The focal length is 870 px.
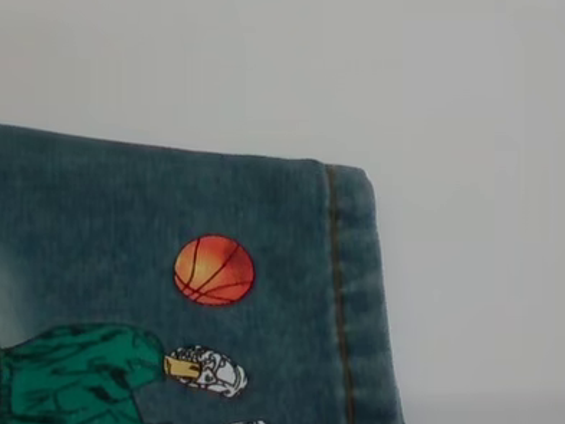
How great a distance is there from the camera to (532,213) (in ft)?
1.07

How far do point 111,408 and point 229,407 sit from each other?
35 mm

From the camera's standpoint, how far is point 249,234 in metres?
0.30

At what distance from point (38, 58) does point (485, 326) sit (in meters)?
0.20

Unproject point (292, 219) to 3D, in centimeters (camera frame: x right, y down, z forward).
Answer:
(0.4, 0.2, 30.3)

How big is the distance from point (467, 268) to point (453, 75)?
9.6cm

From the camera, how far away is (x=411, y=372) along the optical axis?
28.1cm

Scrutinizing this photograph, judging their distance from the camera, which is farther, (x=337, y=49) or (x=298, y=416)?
(x=337, y=49)

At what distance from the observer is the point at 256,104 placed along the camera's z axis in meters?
0.35

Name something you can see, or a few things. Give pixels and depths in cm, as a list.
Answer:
- stitched hem (355, 347): 27.8 cm
- bench (508, 89): 36.4 cm
- ball (213, 270): 29.0 cm

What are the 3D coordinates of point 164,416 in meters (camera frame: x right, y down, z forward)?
(-0.035, 0.061, 0.258)

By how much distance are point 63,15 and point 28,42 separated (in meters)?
0.02

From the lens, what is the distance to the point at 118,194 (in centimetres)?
30.4

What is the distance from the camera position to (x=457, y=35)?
1.252 feet

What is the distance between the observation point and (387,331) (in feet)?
0.93

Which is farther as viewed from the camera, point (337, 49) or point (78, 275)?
point (337, 49)

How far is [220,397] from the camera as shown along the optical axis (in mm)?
264
